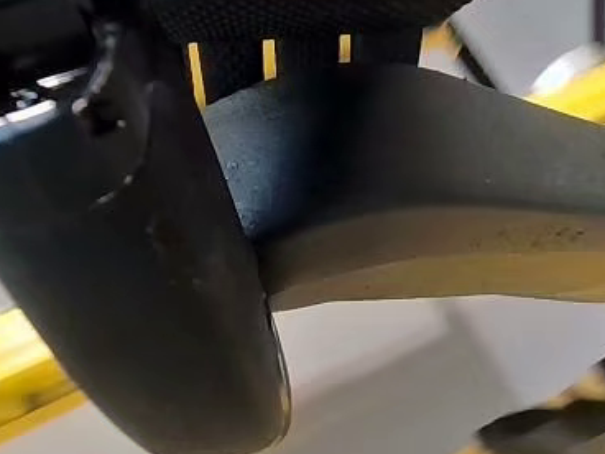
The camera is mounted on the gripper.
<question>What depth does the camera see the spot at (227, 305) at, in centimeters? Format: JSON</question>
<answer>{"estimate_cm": 6.9}</answer>
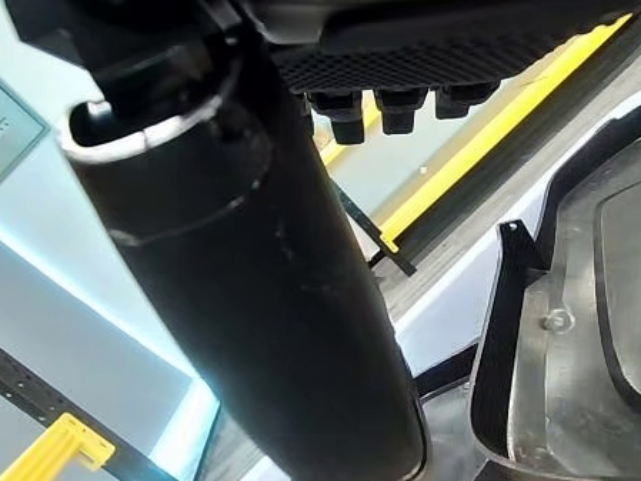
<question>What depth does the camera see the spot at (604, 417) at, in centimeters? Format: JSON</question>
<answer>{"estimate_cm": 16.3}</answer>
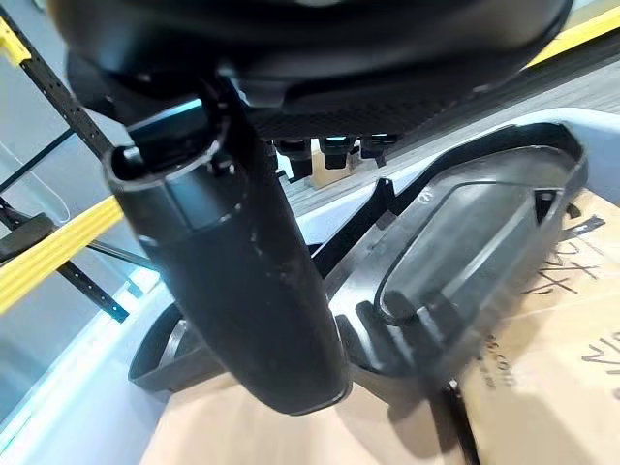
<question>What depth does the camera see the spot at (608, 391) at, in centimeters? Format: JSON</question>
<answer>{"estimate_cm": 13.6}</answer>
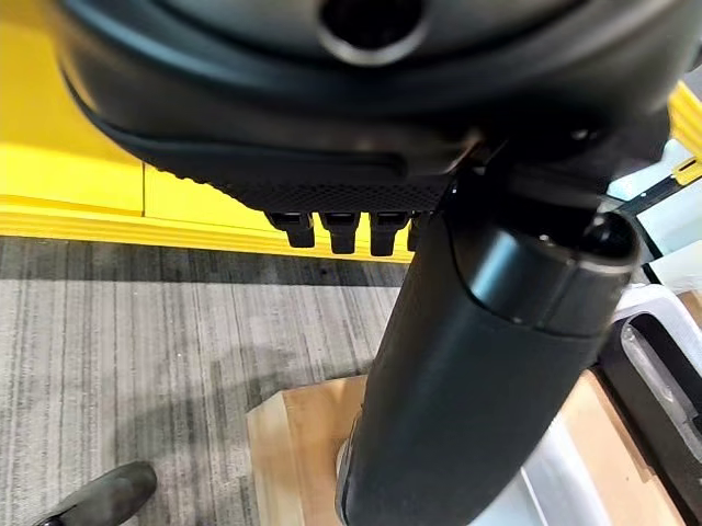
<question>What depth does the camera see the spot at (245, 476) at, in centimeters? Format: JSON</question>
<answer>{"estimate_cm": 52.5}</answer>
